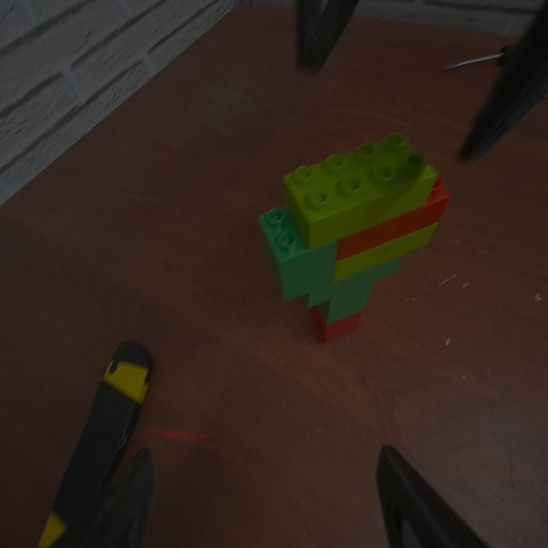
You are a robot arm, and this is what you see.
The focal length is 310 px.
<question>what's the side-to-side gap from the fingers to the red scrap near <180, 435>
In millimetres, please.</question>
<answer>Left by 70 millimeters</answer>
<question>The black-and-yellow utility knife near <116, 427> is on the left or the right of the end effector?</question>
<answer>Left</answer>
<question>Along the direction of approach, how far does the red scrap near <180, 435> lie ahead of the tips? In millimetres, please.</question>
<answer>~105 millimeters</answer>
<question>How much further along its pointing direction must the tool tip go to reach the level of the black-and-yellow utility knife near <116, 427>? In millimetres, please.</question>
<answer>~103 millimeters</answer>
